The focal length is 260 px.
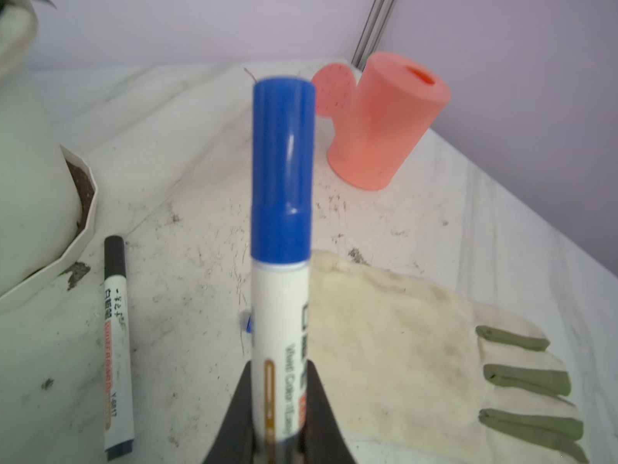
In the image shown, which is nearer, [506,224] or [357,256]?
[357,256]

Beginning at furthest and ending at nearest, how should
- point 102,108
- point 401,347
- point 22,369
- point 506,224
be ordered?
point 506,224 → point 102,108 → point 401,347 → point 22,369

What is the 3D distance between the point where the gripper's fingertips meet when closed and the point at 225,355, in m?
0.110

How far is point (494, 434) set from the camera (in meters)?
0.221

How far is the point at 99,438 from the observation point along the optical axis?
13.9cm

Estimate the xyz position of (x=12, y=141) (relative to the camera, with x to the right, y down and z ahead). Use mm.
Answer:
(-146, -42, 112)

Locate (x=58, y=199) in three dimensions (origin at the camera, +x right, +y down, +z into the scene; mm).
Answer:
(-172, -21, 160)

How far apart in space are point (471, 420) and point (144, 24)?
0.534 m

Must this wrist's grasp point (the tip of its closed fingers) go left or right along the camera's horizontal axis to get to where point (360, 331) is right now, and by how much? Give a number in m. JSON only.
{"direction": "right", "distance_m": 0.054}

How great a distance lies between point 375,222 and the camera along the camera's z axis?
321 mm

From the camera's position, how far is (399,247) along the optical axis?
0.309 m

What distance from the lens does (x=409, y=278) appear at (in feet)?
0.899

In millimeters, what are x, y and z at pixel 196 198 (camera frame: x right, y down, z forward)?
(-116, -32, 254)

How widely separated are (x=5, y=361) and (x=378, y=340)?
0.259 metres

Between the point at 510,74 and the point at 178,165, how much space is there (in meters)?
0.541

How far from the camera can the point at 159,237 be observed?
0.714ft

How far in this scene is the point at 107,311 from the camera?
0.535 feet

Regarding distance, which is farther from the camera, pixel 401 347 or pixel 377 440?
pixel 401 347

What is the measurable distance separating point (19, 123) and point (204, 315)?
15.1cm

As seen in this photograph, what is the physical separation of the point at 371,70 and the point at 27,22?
0.862ft

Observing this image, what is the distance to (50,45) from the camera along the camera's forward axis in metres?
0.273

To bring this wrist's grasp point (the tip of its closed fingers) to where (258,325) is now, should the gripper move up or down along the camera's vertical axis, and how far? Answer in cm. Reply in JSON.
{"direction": "up", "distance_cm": 3.1}

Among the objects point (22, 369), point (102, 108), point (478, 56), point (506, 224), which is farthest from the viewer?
point (478, 56)

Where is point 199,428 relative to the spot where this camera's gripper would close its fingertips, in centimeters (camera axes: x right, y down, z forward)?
(-5.8, 6.6, 6.4)

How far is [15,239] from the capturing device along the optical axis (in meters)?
0.135

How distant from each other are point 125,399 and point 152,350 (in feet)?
0.101

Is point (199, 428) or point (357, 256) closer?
point (199, 428)
